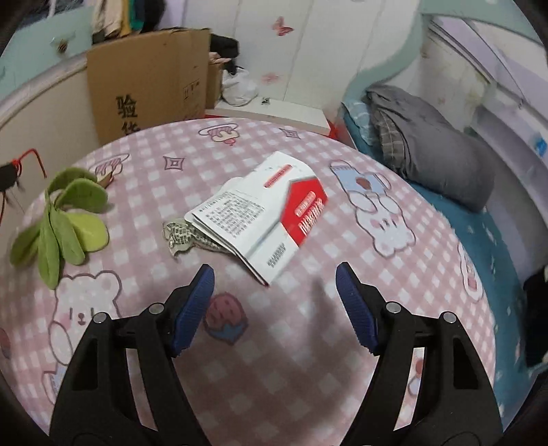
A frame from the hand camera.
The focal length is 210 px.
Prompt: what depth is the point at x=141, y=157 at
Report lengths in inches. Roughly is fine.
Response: 8 inches

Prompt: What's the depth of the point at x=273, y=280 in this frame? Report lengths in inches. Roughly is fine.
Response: 5 inches

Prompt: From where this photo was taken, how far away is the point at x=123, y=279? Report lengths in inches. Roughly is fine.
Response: 4 inches

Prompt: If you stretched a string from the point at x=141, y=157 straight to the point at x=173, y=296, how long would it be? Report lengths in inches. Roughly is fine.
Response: 7 inches

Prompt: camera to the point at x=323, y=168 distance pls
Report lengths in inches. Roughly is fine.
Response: 9 inches

